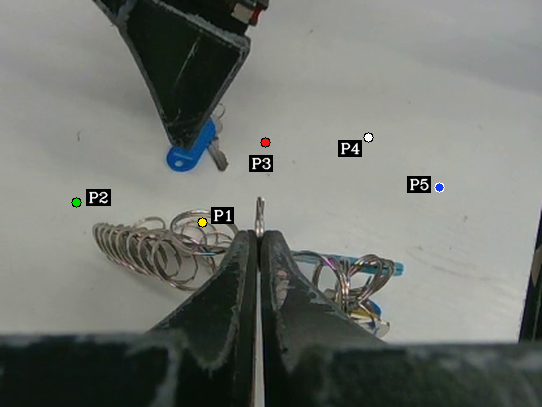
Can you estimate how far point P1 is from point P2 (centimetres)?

8.2 cm.

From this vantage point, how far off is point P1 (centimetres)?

31.8 cm.

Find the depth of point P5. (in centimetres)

34.0 cm.

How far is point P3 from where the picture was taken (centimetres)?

35.5 cm.

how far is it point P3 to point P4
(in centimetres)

7.4 cm.

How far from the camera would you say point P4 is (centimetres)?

36.2 cm.

